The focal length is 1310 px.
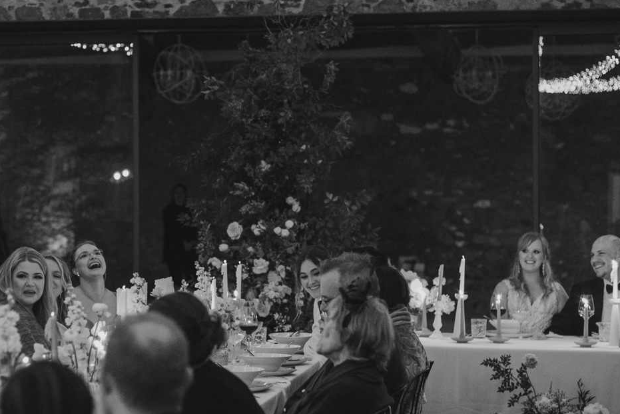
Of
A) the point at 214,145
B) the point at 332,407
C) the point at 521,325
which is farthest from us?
the point at 214,145

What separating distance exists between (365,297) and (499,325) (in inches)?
128

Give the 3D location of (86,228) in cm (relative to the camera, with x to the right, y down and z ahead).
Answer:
(-183, 17, 1060)

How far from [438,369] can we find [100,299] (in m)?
1.99

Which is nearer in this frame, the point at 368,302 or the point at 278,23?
the point at 368,302

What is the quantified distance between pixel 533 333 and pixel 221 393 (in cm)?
451

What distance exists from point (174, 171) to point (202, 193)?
0.29 metres

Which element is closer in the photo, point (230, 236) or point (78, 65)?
point (230, 236)

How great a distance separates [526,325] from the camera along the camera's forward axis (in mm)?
8124

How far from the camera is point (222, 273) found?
28.0ft

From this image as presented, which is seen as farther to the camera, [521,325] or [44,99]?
[44,99]

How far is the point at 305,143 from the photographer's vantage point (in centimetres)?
903

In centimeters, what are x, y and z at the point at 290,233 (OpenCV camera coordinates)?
(-13, 18, 900)

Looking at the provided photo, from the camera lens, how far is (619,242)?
841cm

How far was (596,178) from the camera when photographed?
10244mm

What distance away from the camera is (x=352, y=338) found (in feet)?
15.4

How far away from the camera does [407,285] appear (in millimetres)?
7001

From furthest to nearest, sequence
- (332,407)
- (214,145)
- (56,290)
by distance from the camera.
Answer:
(214,145), (56,290), (332,407)

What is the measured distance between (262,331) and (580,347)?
6.01 ft

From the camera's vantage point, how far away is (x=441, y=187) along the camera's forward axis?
1114cm

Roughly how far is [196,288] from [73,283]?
1.82 m

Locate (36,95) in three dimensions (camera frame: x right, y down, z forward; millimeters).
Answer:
(-2273, -933, 10761)

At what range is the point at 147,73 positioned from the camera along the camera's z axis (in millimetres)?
10234
